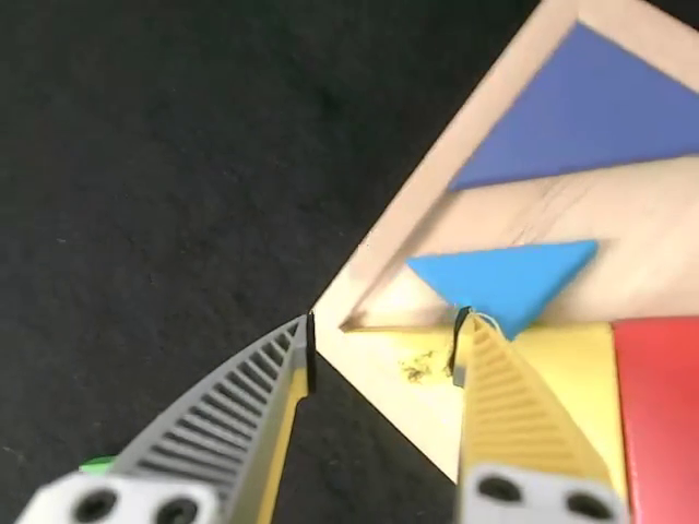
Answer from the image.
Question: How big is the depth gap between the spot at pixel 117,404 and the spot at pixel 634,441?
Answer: Roughly 77 mm.

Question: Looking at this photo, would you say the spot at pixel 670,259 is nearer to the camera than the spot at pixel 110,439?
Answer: Yes.

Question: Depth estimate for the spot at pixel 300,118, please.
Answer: Roughly 157 mm.

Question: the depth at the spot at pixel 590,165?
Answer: Roughly 123 mm.

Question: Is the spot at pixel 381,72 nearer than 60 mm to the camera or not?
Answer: No.

